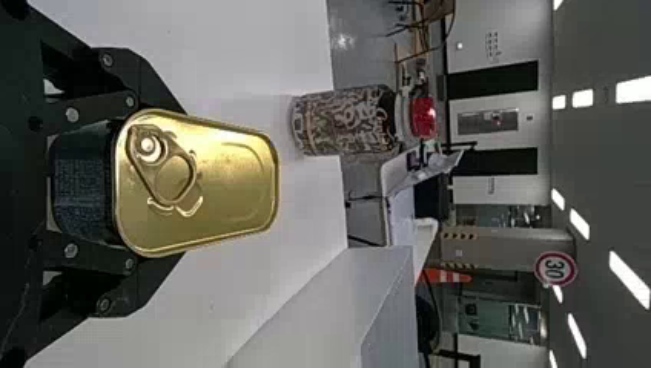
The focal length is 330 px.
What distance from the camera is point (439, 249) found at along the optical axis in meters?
6.515

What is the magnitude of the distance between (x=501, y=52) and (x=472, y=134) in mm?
1873

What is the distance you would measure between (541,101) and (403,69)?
179.17 inches

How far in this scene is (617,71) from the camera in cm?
429.5

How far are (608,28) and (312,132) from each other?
6.121 metres

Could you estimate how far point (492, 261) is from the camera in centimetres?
618.9

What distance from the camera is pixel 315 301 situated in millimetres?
317

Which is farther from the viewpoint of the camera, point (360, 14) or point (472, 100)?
point (472, 100)

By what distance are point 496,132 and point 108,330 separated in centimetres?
870.0

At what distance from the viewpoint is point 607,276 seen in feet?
15.176

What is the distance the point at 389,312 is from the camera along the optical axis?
0.454 meters

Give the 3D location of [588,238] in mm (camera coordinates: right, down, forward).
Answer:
(4206, 894, 5264)

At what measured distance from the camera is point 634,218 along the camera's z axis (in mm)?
3931

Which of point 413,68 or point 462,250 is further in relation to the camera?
point 462,250

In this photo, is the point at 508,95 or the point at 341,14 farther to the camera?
the point at 508,95

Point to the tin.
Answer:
(221, 184)

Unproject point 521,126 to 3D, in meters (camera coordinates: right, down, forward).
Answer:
(4.424, -1.279, 7.478)

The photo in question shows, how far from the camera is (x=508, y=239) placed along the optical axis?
601.1 centimetres
